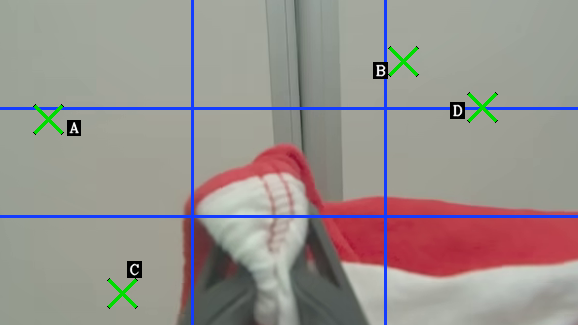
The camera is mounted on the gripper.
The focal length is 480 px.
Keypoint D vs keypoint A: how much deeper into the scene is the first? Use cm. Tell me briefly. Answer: 16.1 cm, approximately.
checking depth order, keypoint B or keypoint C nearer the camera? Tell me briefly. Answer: Going with keypoint C.
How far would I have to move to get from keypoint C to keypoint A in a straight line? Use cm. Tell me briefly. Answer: Roughly 14.7 cm in a straight line.
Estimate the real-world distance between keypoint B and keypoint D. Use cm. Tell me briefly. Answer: Estimated: 11.0 cm.
